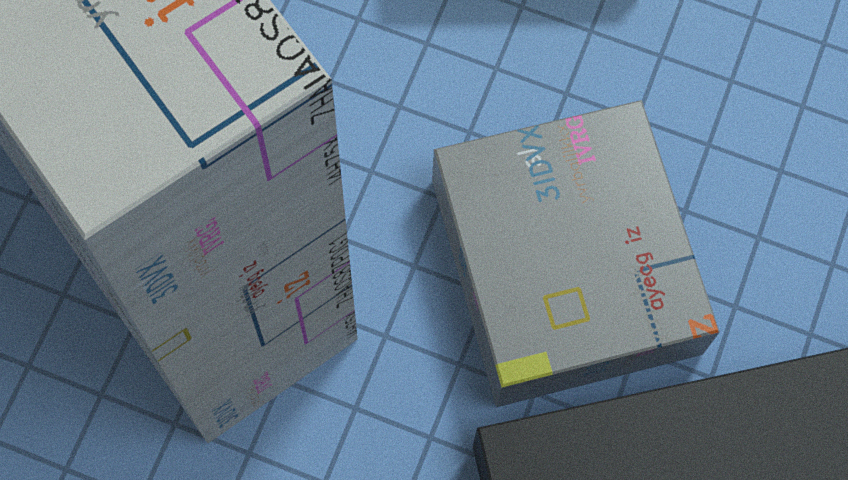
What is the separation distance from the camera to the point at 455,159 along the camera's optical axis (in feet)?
1.658

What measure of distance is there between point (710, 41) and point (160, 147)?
0.971 feet

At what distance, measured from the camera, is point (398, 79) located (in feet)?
1.799

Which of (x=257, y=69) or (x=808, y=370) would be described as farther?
(x=808, y=370)

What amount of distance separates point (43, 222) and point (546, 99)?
0.184m

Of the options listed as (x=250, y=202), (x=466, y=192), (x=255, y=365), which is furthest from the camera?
(x=466, y=192)

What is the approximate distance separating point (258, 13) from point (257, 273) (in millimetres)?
90

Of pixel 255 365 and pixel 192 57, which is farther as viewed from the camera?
pixel 255 365

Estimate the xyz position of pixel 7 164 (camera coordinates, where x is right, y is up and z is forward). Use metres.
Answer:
(-0.148, 0.027, 0.535)

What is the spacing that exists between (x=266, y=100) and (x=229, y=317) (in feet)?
0.347

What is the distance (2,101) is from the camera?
0.315 metres

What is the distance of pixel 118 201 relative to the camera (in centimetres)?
30.8

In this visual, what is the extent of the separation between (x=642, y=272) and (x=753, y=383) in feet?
0.165

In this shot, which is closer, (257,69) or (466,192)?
(257,69)

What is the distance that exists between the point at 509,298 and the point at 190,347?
123mm

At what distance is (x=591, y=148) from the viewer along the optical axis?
1.665 ft

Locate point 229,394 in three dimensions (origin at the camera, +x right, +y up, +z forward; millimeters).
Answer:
(-60, -48, 470)

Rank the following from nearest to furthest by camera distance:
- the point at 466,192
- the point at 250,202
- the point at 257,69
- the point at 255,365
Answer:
the point at 257,69
the point at 250,202
the point at 255,365
the point at 466,192

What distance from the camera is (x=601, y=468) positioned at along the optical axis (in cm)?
47.0

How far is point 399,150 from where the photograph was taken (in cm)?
53.9

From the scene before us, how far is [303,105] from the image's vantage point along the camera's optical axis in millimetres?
320

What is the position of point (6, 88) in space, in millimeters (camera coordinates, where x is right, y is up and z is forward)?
(-87, 32, 316)

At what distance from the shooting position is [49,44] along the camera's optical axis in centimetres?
31.9
